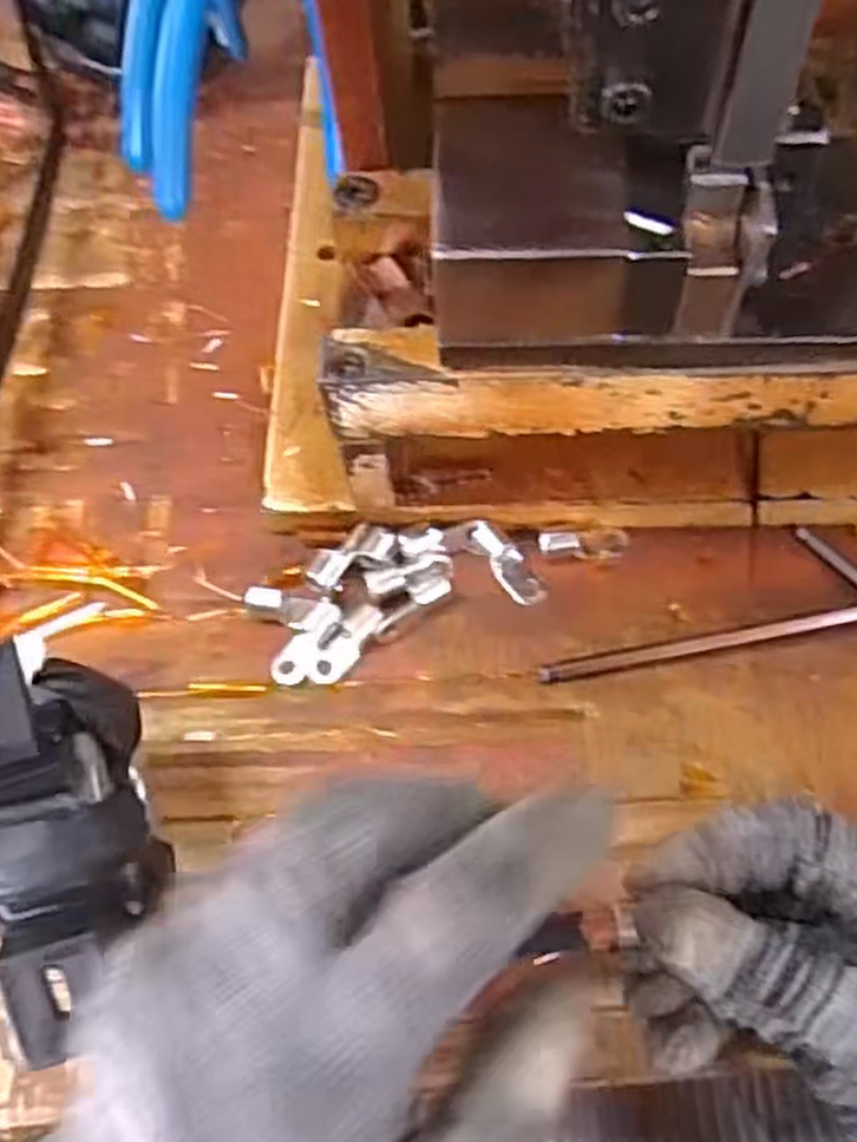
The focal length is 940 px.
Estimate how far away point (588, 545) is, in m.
0.335
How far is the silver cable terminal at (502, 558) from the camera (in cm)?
33.5
